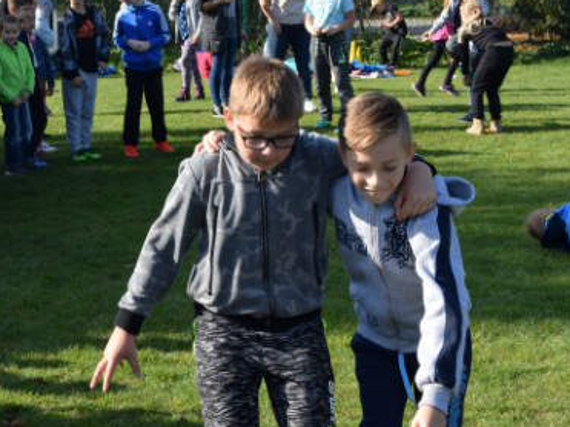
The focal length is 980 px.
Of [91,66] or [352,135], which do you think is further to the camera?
[91,66]

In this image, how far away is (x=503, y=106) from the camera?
13.9 meters

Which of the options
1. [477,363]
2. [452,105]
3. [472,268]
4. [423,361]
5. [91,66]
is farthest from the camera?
[452,105]

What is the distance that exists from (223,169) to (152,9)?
7.31 meters

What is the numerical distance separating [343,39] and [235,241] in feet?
28.7

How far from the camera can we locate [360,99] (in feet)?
9.91

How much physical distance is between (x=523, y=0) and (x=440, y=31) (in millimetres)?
7293

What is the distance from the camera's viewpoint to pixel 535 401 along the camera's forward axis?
4.52 m

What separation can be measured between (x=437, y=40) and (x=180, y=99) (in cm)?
412

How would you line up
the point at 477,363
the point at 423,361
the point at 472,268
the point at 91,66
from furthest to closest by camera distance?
the point at 91,66, the point at 472,268, the point at 477,363, the point at 423,361

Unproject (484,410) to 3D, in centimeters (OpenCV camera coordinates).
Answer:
(85, 85, 441)

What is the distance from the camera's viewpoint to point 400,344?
3153mm

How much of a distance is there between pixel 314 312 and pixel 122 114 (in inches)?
421

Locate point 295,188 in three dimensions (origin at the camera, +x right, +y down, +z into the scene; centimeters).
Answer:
(3, -8, 312)

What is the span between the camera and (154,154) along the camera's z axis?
1050cm

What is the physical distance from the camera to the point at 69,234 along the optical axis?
744cm

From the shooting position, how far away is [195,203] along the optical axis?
3.14 metres

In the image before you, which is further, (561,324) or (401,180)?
(561,324)

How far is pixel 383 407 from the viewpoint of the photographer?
311 cm

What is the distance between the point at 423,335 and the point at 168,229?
864 millimetres

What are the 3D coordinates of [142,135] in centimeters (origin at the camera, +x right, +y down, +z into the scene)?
(-172, -93, 1172)

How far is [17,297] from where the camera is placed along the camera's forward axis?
5.95 metres

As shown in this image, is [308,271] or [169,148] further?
[169,148]
